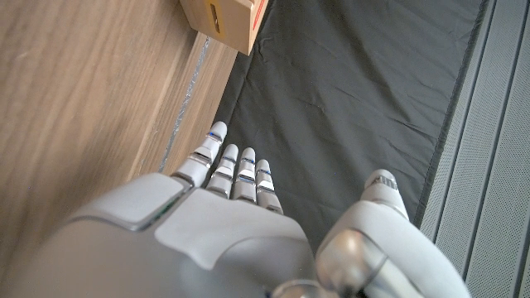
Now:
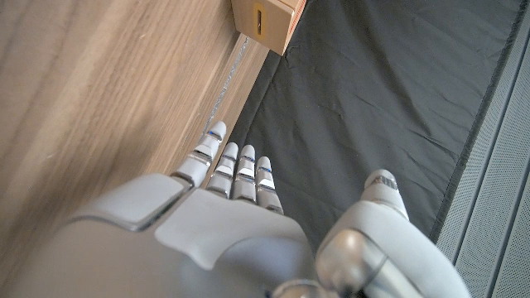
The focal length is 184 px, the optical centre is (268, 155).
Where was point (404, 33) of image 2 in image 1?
[379, 18]
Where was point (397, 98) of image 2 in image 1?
[375, 87]
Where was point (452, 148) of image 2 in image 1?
[430, 132]
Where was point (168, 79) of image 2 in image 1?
[94, 102]
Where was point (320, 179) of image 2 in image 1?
[304, 177]
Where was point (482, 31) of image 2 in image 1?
[452, 13]
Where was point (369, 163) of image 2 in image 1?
[353, 156]
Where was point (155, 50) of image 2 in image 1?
[57, 72]
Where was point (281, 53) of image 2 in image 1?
[246, 51]
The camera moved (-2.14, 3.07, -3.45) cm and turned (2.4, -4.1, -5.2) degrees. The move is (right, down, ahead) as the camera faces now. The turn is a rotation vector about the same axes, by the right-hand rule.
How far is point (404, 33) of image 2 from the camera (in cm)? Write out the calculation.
Match in image 1: (379, 18)
Lens distortion: small, but non-square pixels can throw off triangulation
Depth by eye ≈ 69.8 cm
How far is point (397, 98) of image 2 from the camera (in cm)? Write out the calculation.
Match in image 1: (375, 87)
Lens distortion: small
Corrected for the turn = (375, 87) rotated by (-2.4, 4.1, 5.2) degrees = (397, 104)
Parallax in y = 104 − 98 = 6 px, too small to triangulate
Depth by eye ≈ 68.6 cm
